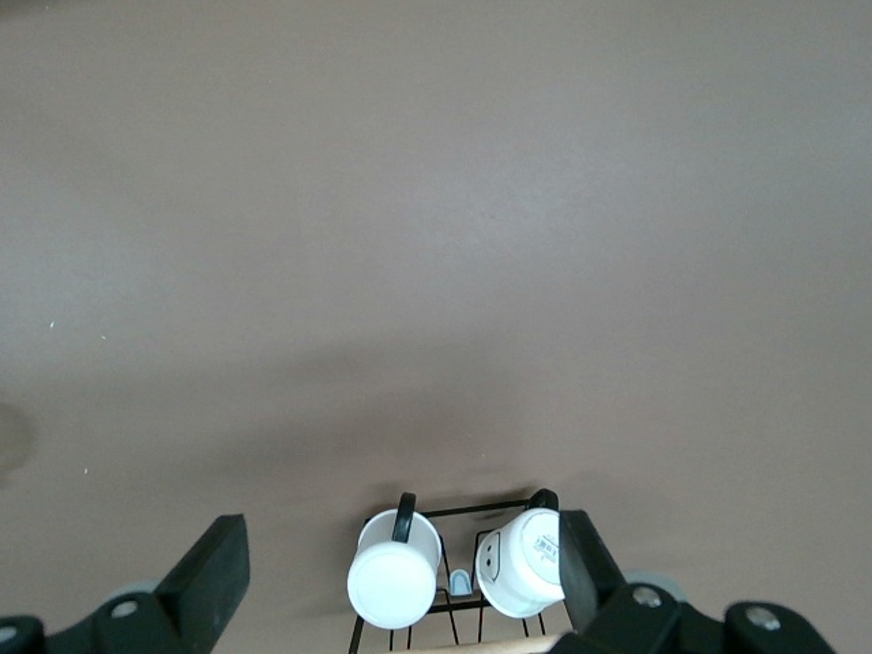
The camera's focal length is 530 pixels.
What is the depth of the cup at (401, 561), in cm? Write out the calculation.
Physical size ~ 8.2 cm
Opposite edges: (355, 554), (436, 567)
Size in the image = sqrt((436 - 355)**2 + (567 - 554)**2) = 82 px
Distance from the camera = focal length * physical size / size in the image = 530 * 8.2 / 82 = 53.0 cm
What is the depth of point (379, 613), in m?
0.515
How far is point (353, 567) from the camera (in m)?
0.518
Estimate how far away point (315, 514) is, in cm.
65.7
